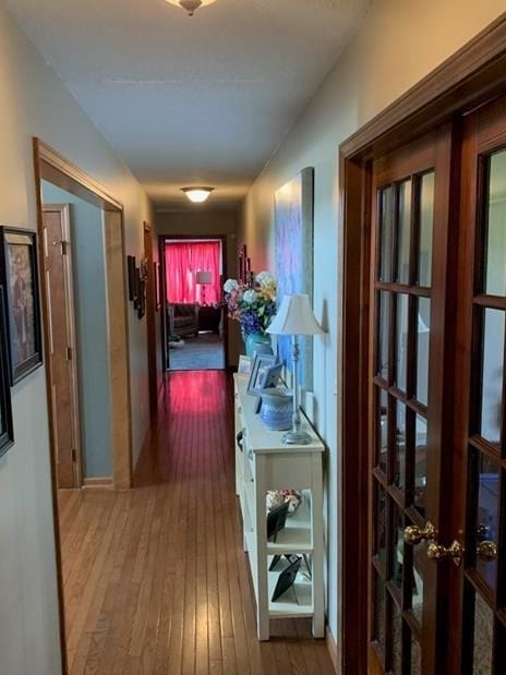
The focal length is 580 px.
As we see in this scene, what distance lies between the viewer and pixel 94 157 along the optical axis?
317 cm

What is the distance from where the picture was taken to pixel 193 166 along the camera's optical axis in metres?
4.69

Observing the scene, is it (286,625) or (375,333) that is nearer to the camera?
(375,333)

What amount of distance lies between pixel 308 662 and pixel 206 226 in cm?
717

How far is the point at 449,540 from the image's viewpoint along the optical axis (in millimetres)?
1529

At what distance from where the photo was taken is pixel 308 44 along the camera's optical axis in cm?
205

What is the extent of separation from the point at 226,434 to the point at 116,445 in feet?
5.05

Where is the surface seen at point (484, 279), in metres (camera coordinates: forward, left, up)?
(1.35, -0.53, 0.13)

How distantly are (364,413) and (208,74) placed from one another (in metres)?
1.47

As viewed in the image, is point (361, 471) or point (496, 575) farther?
point (361, 471)

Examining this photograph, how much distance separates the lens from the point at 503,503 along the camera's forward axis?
4.13 feet

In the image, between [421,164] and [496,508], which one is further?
[421,164]

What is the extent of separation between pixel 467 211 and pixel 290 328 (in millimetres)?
1193

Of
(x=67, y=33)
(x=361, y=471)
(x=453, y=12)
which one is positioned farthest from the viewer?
(x=361, y=471)

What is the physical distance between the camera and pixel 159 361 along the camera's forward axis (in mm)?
8255

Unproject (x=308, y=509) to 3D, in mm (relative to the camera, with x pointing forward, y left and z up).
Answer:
(2873, -271, -850)

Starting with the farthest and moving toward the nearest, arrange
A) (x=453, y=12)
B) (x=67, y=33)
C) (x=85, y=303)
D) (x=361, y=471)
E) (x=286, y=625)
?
1. (x=85, y=303)
2. (x=286, y=625)
3. (x=361, y=471)
4. (x=67, y=33)
5. (x=453, y=12)

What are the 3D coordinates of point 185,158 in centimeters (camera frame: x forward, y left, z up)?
(432, 49, 131)

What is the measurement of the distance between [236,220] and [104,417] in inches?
193

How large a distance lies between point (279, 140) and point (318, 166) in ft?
3.98

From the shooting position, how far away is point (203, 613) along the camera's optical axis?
2809mm

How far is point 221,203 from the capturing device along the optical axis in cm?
784

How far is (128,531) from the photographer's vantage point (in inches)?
145
